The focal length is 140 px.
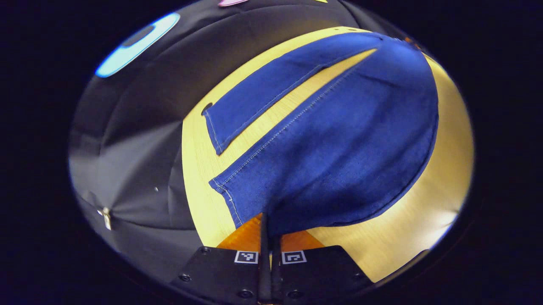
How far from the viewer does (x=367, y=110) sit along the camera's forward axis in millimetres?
132

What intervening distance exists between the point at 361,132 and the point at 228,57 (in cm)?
47.2

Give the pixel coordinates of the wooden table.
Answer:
(428, 220)

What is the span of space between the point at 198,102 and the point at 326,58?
466 millimetres

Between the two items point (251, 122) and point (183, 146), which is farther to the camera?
point (183, 146)

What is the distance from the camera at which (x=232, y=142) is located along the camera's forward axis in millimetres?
233

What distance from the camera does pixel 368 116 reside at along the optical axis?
0.424 ft

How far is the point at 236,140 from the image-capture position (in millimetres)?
230

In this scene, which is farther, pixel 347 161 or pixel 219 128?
pixel 219 128

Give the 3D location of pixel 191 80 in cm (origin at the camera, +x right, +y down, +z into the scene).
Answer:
(-26.1, -28.1, 33.0)

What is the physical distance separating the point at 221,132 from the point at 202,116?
6.36 inches

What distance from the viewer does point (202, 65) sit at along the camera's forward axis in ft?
0.984

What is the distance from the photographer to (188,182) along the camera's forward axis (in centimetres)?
26.3

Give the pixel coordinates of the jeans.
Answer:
(339, 144)

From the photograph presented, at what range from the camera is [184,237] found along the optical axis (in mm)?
383

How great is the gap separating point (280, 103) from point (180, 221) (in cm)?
59.1

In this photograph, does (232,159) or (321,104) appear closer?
(321,104)

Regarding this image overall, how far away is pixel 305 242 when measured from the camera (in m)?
0.081

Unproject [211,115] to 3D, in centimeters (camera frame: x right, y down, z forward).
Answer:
(-14.8, -11.4, 30.2)
